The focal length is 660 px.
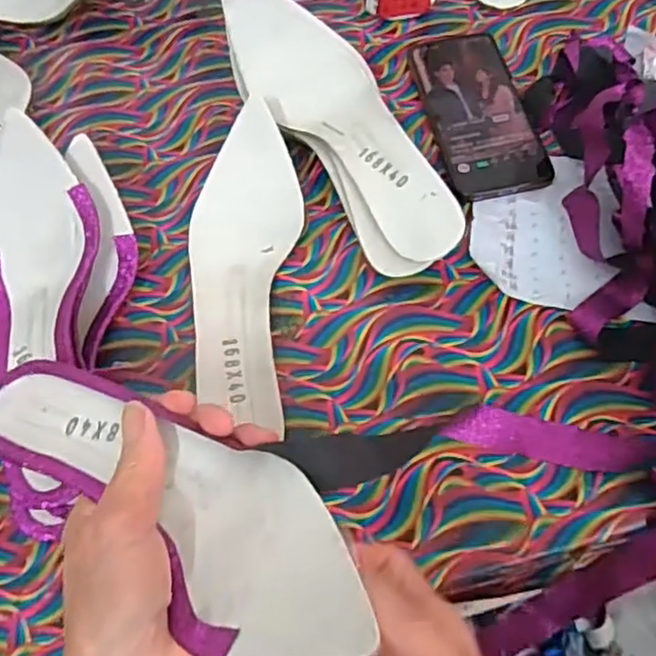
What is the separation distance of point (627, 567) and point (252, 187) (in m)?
0.344

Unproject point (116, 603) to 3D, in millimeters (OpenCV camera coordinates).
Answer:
(-79, 102, 260)

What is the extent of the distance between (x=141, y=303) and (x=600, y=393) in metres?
0.318

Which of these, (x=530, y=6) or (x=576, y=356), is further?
(x=530, y=6)

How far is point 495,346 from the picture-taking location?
1.448 ft

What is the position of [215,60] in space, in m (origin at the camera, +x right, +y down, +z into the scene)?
(-0.101, -0.240, 0.573)

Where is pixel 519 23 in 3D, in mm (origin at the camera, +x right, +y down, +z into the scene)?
(173, -275, 569)

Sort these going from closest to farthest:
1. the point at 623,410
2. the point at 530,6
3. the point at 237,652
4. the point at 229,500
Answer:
the point at 237,652 < the point at 229,500 < the point at 623,410 < the point at 530,6

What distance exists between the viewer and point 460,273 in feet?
1.511

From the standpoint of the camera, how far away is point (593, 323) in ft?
1.414

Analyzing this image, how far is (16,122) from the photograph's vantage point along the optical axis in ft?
1.454

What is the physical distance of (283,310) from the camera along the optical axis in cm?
46.6

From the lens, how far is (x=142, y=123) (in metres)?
0.551

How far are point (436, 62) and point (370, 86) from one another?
0.307ft

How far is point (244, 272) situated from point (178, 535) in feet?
0.687

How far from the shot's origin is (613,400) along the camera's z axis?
0.424m

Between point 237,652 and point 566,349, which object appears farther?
point 566,349

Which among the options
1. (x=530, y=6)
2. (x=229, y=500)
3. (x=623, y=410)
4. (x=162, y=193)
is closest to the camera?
(x=229, y=500)

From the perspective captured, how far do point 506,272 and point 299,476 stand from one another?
9.34 inches

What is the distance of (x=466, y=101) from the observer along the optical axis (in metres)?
0.518

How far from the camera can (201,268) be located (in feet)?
1.535

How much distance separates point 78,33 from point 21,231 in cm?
26.2

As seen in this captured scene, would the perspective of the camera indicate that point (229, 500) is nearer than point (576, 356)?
Yes
